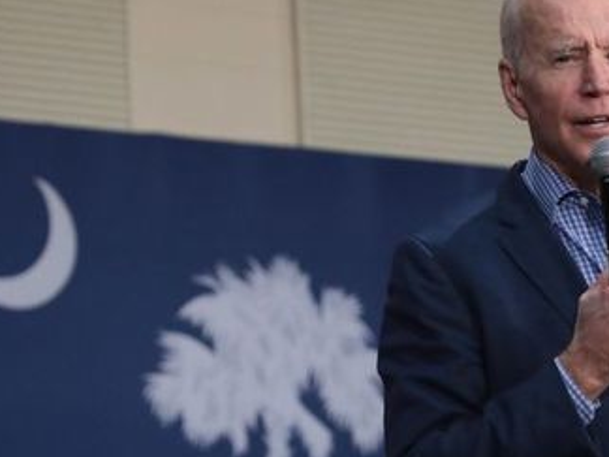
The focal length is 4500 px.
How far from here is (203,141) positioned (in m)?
17.5

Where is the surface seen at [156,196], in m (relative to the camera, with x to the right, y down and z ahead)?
(-0.56, -0.12, 17.13)

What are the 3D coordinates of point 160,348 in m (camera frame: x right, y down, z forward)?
(-0.54, 0.45, 16.89)

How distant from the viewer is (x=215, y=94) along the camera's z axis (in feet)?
63.4

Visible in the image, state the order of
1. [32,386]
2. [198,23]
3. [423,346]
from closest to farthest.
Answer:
1. [423,346]
2. [32,386]
3. [198,23]

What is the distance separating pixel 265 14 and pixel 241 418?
2992 mm

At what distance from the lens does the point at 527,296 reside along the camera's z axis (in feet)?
16.8

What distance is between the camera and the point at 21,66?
18334 mm

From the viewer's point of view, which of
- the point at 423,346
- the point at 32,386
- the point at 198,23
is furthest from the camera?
the point at 198,23

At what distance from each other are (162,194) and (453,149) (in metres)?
3.41

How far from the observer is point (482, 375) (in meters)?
5.10

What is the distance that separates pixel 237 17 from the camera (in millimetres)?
19538

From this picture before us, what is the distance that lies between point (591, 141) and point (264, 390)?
12209mm

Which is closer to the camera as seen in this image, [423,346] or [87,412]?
[423,346]

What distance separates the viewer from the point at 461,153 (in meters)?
20.4

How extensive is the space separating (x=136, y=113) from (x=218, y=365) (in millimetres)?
1990

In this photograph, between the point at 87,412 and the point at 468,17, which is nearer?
the point at 87,412

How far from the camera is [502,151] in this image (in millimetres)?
20631

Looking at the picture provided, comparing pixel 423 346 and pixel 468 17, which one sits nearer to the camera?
pixel 423 346

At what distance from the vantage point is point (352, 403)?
17603 millimetres

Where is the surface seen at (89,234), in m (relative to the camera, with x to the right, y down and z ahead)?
(-0.80, 0.02, 16.76)

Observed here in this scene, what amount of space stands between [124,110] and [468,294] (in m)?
13.7

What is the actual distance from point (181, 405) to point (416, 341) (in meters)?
11.8
